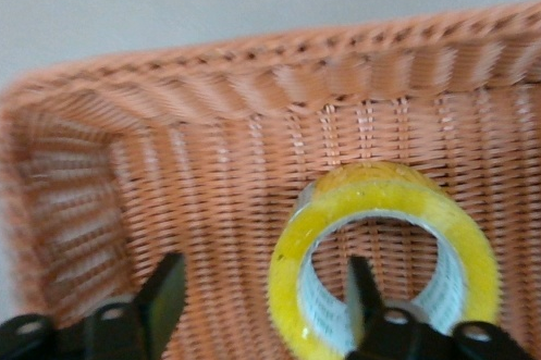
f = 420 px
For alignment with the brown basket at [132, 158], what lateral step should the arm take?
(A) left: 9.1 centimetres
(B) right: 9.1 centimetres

(A) left: 9.1 centimetres

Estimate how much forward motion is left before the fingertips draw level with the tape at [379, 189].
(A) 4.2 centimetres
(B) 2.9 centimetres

(A) 4.2 centimetres

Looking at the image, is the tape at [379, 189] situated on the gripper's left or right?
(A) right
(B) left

(A) right

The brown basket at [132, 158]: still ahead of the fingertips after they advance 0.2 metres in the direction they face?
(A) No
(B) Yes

(A) No

